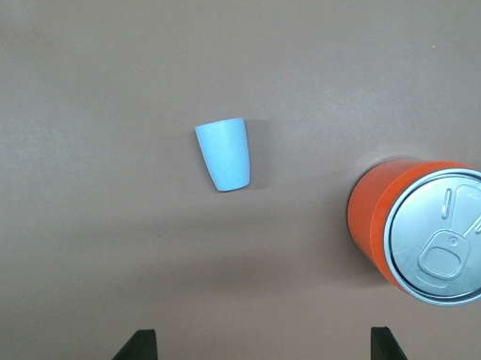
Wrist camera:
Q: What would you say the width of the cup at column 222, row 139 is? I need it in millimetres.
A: Looks like 68 millimetres.
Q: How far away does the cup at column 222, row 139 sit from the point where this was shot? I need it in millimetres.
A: 544 millimetres from the camera.
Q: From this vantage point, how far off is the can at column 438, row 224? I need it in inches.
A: 16.7 inches from the camera.
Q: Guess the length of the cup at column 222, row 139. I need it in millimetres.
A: About 107 millimetres, I think.
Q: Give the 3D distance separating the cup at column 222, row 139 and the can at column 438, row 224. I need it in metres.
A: 0.321 metres or so.
